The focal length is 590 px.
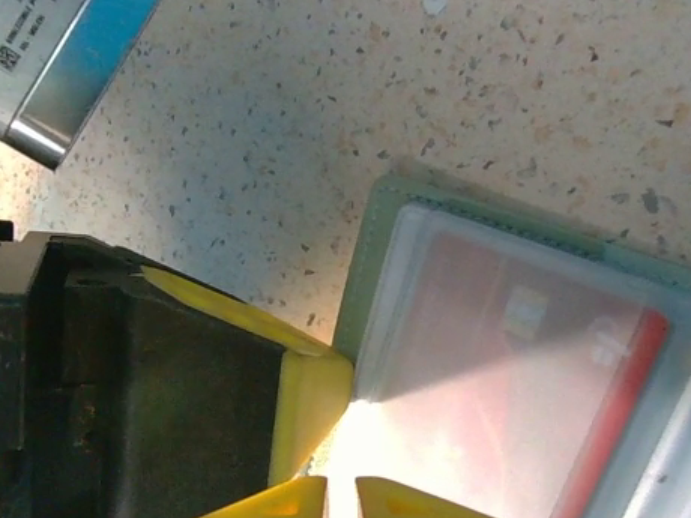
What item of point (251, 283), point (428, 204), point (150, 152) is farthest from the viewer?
point (150, 152)

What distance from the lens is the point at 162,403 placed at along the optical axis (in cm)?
11.8

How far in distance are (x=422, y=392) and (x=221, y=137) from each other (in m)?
0.11

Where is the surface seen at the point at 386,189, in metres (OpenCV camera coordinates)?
(0.011, -0.019, 0.161)

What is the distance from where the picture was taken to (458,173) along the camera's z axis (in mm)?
149

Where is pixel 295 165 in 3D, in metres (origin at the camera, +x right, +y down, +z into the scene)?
(-0.015, -0.028, 0.180)

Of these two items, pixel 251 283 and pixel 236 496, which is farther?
pixel 251 283

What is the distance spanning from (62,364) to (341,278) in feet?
0.27

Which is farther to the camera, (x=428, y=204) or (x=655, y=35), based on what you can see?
(x=428, y=204)

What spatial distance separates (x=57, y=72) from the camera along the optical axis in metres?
0.10

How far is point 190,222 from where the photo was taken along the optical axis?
0.686ft

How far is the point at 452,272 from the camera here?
0.14 metres

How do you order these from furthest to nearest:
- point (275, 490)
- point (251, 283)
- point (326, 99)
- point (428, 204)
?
point (251, 283)
point (326, 99)
point (428, 204)
point (275, 490)

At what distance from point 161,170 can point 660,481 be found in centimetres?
18.2

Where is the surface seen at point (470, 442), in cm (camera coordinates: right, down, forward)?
(3.0, 4.4, 14.0)

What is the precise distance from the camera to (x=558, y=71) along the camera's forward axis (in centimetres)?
13.4

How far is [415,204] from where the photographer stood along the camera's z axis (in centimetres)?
14.6

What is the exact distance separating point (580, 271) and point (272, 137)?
10.2 centimetres

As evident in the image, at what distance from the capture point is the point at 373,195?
163 mm

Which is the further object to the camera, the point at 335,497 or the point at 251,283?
the point at 251,283

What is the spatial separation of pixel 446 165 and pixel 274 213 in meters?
0.06

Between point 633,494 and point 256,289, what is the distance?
121 mm

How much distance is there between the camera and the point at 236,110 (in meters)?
0.19
